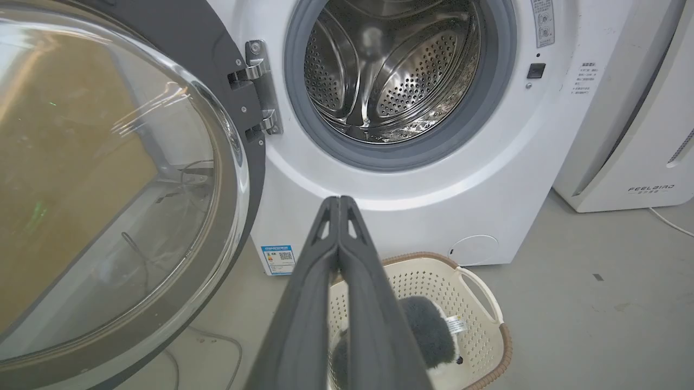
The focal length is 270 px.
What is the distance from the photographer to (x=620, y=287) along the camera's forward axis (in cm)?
58.1

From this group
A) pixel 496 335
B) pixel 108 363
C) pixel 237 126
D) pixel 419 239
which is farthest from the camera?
pixel 419 239

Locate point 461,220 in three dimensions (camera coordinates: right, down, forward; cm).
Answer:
(24.0, 6.3, 53.4)

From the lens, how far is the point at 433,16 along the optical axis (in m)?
0.599

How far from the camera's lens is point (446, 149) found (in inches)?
17.96

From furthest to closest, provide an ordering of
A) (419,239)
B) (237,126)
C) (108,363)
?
(419,239) → (237,126) → (108,363)

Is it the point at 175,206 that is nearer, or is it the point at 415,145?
the point at 175,206

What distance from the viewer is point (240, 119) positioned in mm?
340

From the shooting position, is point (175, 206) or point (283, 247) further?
point (283, 247)

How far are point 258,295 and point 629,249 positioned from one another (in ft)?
3.208

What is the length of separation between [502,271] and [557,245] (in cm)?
19.7

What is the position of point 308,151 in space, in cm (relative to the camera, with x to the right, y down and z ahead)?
(-6.2, -6.6, 46.0)

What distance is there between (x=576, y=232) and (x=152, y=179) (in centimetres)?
98.2

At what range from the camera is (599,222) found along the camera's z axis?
0.737 meters

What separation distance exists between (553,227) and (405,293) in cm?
53.1

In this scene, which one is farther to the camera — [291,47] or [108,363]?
[291,47]

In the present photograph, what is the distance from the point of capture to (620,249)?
659mm

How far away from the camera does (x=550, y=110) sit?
0.395 meters

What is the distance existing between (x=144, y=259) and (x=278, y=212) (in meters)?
0.250

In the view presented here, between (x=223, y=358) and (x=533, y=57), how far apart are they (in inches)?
30.43

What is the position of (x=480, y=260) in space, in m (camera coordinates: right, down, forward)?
(0.323, 0.170, 0.620)

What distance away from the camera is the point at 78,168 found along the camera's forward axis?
21.4 cm

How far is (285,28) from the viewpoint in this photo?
0.348 metres
